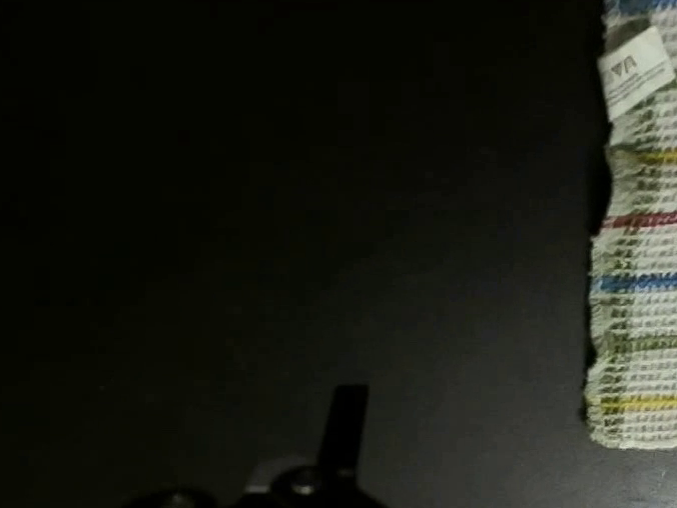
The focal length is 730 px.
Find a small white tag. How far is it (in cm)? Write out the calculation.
Location: (635, 67)
Edges: (604, 90), (666, 52)
Span in the image = √((666 − 604)² + (90 − 52)²) = 73 px
Actual span ≈ 2.6 cm
Distance = focal length × actual span ÷ span in the image = 730 × 2.6 ÷ 73 = 26.0 cm
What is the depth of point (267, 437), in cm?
33.8
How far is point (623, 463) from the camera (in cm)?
34.7
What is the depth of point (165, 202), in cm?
29.5
